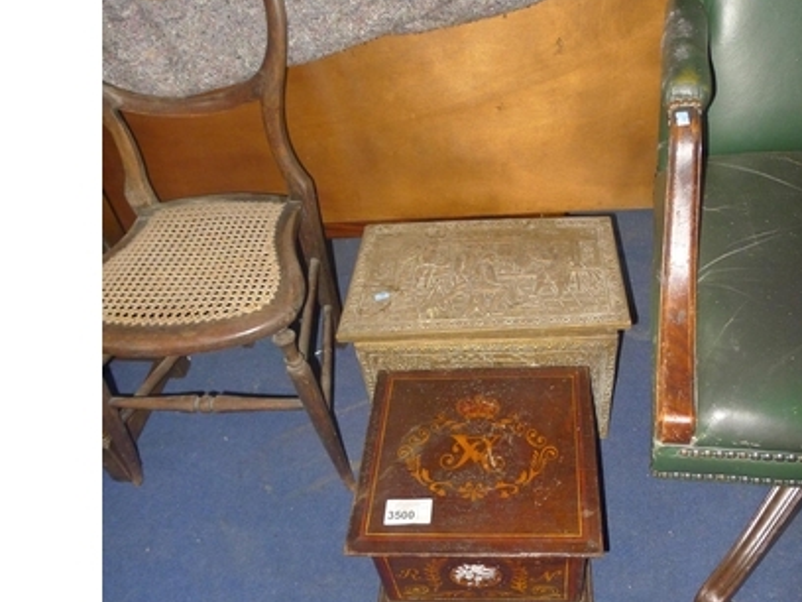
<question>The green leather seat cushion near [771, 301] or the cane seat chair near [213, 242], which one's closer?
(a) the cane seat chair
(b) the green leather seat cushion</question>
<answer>b</answer>
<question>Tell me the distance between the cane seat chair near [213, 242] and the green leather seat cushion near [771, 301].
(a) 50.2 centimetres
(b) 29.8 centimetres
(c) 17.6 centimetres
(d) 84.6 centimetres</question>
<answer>d</answer>
